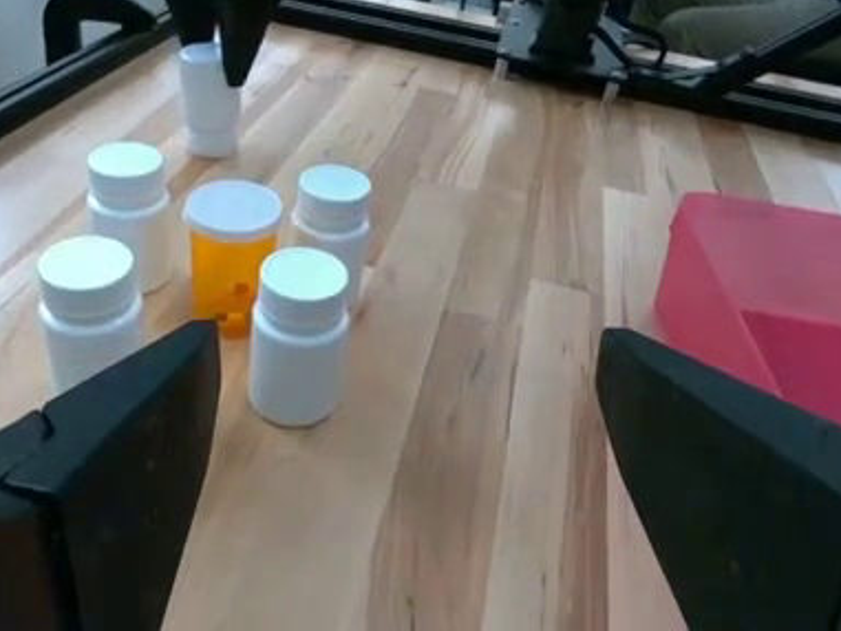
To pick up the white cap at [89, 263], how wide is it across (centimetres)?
Close to 3.4 cm.
